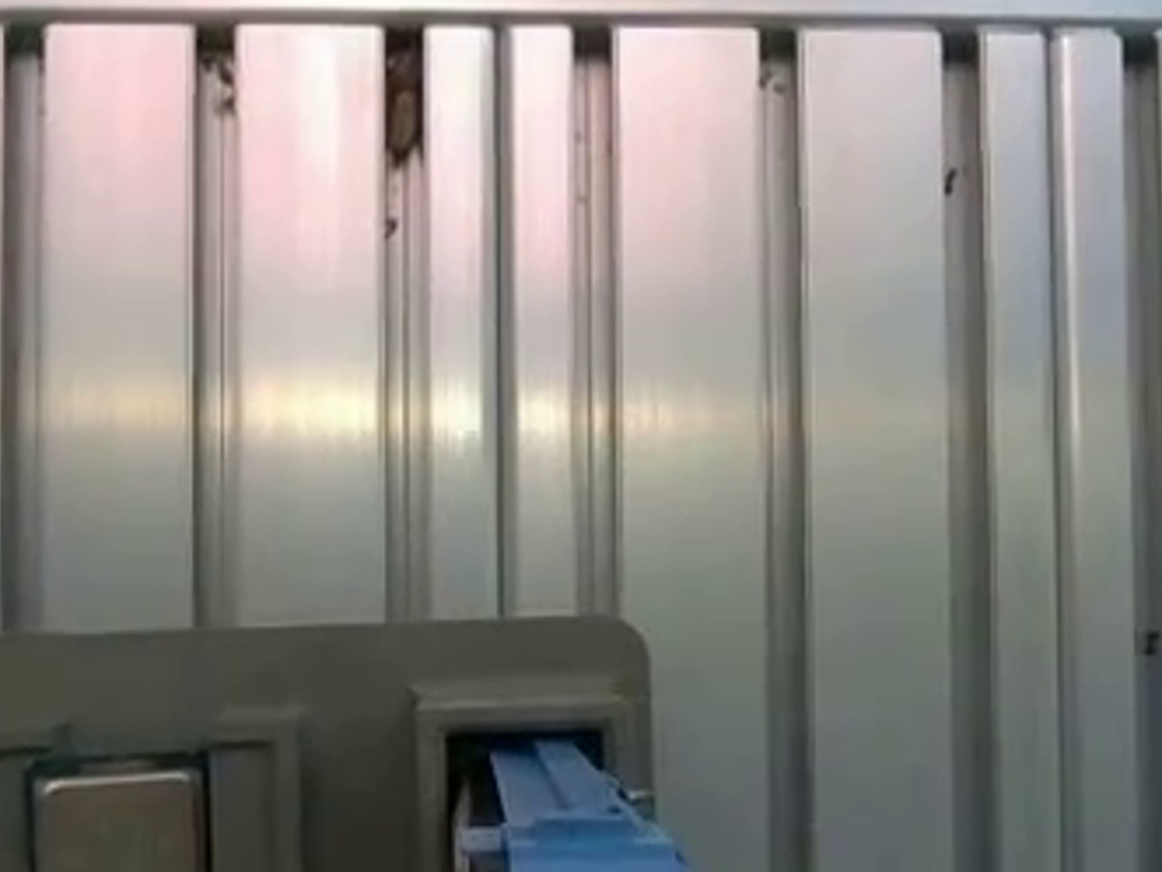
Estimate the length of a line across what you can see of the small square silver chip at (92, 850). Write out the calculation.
Actual span ~ 3.2 cm
Opposite edges: (33, 850), (201, 850)
Span in the image = 201 - 33 = 168 px
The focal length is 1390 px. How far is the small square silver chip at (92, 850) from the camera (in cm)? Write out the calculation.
Distance = focal length * actual span / span in the image = 1390 * 3.2 / 168 = 26.5 cm
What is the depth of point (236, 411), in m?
0.290
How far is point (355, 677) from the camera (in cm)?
28.0
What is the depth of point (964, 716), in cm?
29.7
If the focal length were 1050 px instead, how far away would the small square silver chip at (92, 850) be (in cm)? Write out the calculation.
Distance = focal length * actual span / span in the image = 1050 * 3.2 / 168 = 20.0 cm
